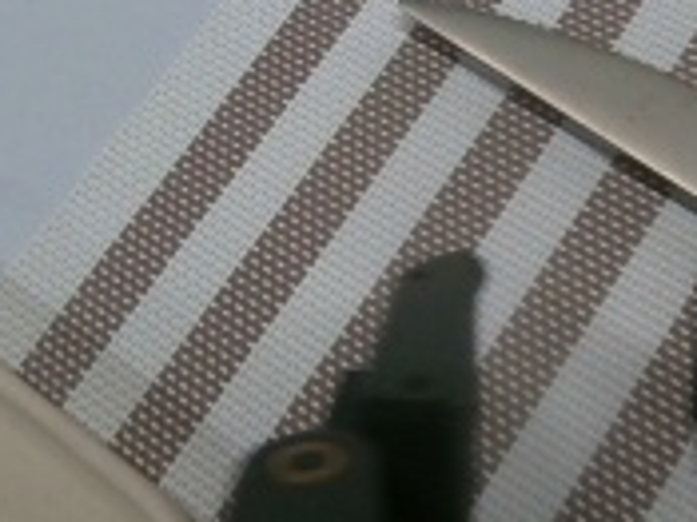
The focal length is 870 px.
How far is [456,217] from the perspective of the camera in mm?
145

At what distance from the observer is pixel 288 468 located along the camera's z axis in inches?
2.79

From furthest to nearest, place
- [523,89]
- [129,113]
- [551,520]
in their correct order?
[129,113] > [523,89] > [551,520]

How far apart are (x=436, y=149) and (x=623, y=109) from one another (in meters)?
0.03

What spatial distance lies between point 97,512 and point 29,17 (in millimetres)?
98

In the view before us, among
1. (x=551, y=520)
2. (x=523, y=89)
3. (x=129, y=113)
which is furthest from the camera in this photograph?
(x=129, y=113)

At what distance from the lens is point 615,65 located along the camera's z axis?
0.461 ft

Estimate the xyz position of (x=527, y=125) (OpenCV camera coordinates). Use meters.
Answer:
(0.031, -0.023, 0.146)

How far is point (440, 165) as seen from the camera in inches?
5.84

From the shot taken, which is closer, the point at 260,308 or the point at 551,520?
the point at 551,520

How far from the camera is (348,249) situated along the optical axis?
14.8 centimetres

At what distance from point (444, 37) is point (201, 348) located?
0.07 metres

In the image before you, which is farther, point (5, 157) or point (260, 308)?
point (5, 157)

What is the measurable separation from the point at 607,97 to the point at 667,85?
10 mm

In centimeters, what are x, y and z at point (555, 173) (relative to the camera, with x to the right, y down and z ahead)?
(3.5, -1.5, 14.2)

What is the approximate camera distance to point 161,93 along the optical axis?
6.64 inches

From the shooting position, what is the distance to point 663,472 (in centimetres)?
12.3

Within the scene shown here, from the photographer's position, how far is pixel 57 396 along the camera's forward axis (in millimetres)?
154

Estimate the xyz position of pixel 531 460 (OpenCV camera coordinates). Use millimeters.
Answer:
(28, 30, 129)

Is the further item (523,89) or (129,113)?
(129,113)

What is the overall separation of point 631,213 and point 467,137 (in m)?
0.03

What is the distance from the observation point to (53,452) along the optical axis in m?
0.15

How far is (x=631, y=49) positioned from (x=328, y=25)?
0.06 meters
